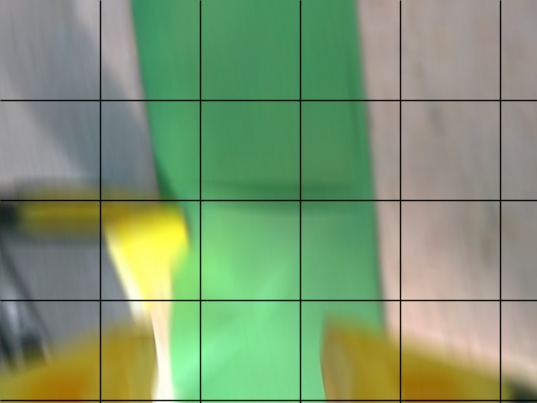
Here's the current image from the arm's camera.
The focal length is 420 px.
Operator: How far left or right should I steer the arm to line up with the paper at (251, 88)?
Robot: 5 millimeters to the right, more or less.
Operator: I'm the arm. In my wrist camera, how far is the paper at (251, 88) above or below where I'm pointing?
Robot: Move 38 millimeters up.
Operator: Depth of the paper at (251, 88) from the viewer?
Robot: It's roughly 148 millimeters from the lens.
